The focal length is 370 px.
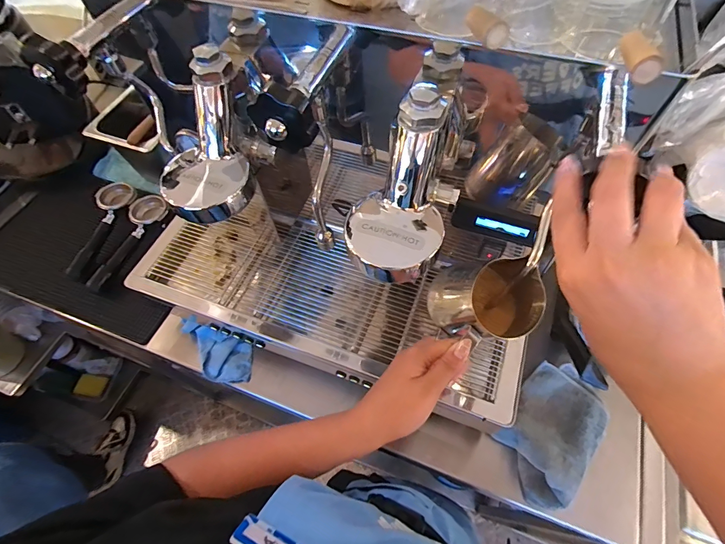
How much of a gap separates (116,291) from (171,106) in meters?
0.356

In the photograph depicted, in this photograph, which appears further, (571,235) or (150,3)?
(150,3)

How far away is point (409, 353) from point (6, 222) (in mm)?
893

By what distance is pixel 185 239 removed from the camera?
0.620 m

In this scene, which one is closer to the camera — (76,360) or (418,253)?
(418,253)

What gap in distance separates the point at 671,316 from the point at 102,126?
0.903m

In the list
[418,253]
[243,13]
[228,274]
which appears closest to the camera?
[418,253]

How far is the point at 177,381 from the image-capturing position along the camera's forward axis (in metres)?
1.455

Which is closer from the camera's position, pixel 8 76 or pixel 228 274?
pixel 228 274

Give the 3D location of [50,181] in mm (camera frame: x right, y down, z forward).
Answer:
(-665, -193, 792)

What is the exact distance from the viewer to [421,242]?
0.335 m

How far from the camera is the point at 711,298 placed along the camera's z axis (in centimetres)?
19.5

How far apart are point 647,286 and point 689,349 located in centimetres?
4.1

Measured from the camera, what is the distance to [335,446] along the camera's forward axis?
320 mm

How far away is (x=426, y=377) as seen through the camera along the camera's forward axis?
328 mm

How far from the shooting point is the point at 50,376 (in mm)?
1367

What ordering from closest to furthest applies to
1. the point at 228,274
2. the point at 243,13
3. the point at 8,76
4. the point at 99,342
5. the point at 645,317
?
the point at 645,317
the point at 243,13
the point at 228,274
the point at 8,76
the point at 99,342

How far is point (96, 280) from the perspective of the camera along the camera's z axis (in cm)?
66.2

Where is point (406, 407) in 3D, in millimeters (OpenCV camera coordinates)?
(38, 115, 316)

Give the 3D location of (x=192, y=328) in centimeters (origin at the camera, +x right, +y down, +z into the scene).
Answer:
(-28.9, 9.6, 63.1)

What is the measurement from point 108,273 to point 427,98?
65.4cm

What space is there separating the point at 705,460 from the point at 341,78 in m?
0.414

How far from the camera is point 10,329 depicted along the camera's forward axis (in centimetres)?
99.7
